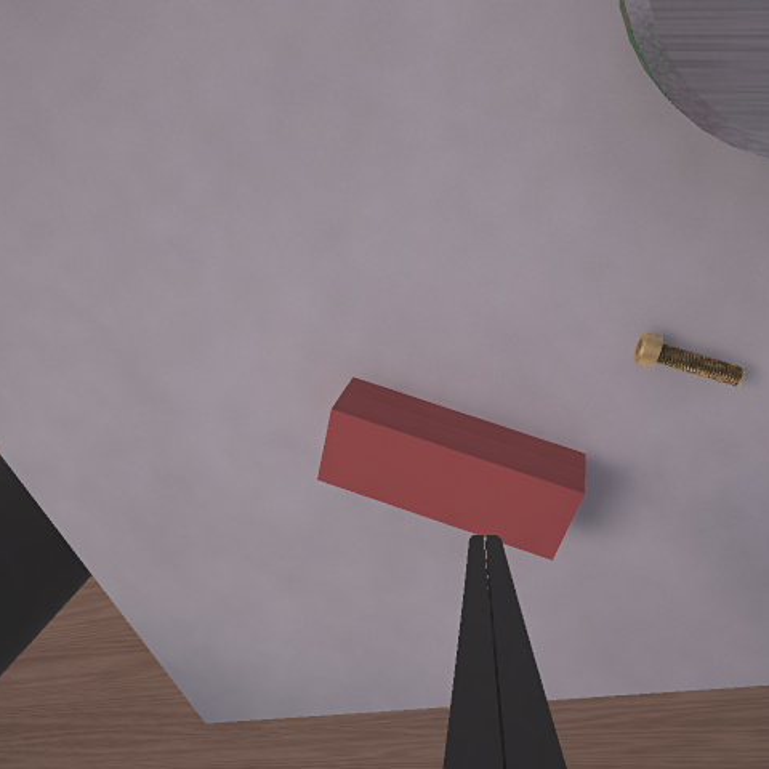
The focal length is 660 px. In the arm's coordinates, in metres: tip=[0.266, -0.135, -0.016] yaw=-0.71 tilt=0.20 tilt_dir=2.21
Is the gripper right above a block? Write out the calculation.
Block: at (452, 467)
Where the gripper would land: (510, 414)
Gap right in the picture ≈ -0.015 m
Gap up in the picture ≈ -0.008 m
Picture right, in the arm's axes = (cos(yaw), sin(yaw)) = (cos(-0.71), sin(-0.71)) = (0.758, -0.652)
Picture up, in the arm's axes = (-sin(yaw), cos(yaw)) = (0.652, 0.758)
Move = gap right × picture right + gap up × picture up = -0.015 × (0.758, -0.652) + (-0.008) × (0.652, 0.758) = (-0.017, 0.004) m
Target = tip + move = (0.266, -0.135) + (-0.017, 0.004) = (0.249, -0.131) m
Distance to move = √((-0.017)² + 0.004²) = 0.017 m
Lined up (within 0.02 m)? 0.017 < 0.02, so yes
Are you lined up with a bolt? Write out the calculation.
Bolt: at (684, 361)
Where the gripper would land: (510, 414)
Gap right in the picture ≈ 0.048 m
Gap up in the picture ≈ 0.027 m
Picture right, in the arm's axes = (cos(yaw), sin(yaw)) = (cos(-0.71), sin(-0.71)) = (0.758, -0.652)
Picture up, in the arm's axes = (-sin(yaw), cos(yaw)) = (0.652, 0.758)
Move = gap right × picture right + gap up × picture up = 0.048 × (0.758, -0.652) + 0.027 × (0.652, 0.758) = (0.054, -0.011) m
Target = tip + move = (0.266, -0.135) + (0.054, -0.011) = (0.320, -0.146) m
Distance to move = √(0.054² + (-0.011)²) = 0.055 m
Lined up (within 0.02 m)? 0.055 ≥ 0.02, so no
